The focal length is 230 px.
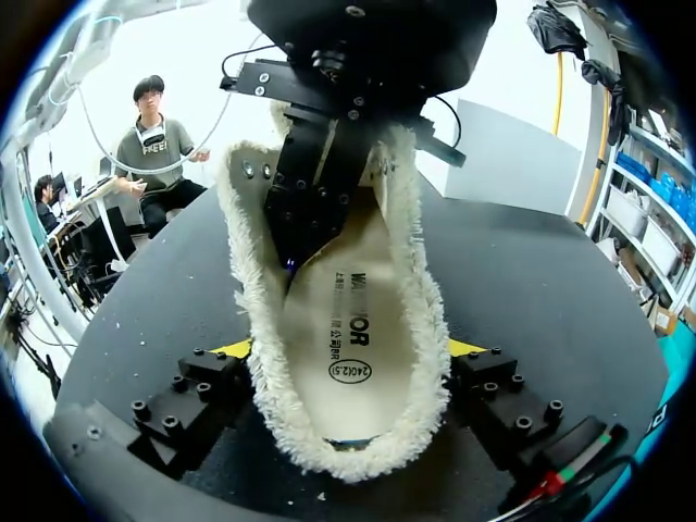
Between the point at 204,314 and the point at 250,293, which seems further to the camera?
the point at 204,314

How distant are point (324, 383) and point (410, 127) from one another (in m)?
0.121

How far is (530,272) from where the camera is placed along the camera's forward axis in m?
0.168

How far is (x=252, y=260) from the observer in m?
0.086

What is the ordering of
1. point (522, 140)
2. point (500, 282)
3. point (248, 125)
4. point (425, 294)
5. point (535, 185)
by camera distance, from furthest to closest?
point (248, 125)
point (535, 185)
point (522, 140)
point (500, 282)
point (425, 294)

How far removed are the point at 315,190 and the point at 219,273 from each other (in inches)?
4.30

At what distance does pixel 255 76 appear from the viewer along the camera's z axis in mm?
80

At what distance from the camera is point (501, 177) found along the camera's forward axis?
0.267m

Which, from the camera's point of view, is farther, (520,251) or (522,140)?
(522,140)

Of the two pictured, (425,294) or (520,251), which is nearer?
(425,294)

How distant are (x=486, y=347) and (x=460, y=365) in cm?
6.2

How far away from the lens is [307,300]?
11.8 centimetres

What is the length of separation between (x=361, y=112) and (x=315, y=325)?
102 millimetres

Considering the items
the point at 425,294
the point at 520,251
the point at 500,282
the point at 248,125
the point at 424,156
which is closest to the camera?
the point at 425,294

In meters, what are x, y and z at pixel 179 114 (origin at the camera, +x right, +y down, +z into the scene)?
(-1.206, -1.019, 1.036)

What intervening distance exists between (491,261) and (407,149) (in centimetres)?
14.3

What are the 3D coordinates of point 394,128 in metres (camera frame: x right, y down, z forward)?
(0.021, -0.062, 0.095)

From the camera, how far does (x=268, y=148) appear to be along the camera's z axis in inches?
4.49

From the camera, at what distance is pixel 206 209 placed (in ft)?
0.854

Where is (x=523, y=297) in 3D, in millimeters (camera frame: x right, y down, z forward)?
(140, 31, 145)

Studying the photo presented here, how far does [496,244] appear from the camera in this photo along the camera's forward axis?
0.205 m

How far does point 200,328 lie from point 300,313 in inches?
2.91

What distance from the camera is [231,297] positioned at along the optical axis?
0.143 metres
